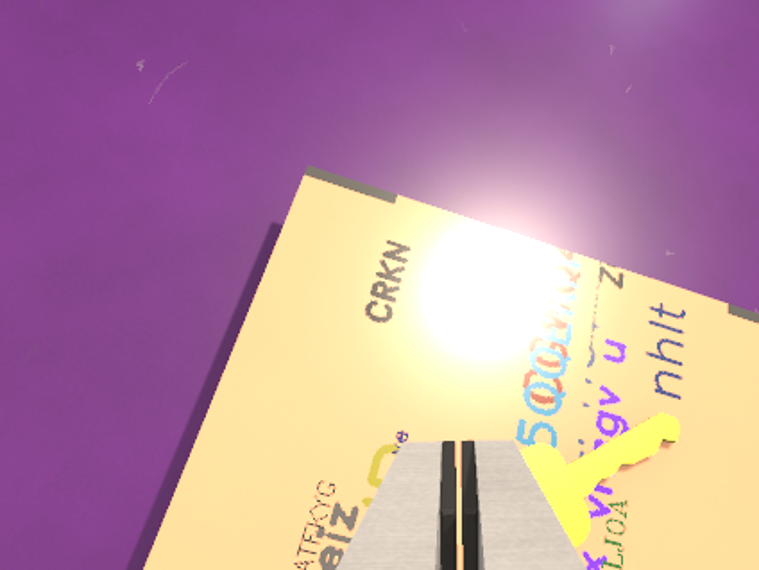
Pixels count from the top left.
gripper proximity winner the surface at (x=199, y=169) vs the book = the book
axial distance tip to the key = 4.8 cm
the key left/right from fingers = right by 3.1 cm
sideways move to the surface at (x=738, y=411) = right by 7.3 cm
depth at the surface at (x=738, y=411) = 18.4 cm
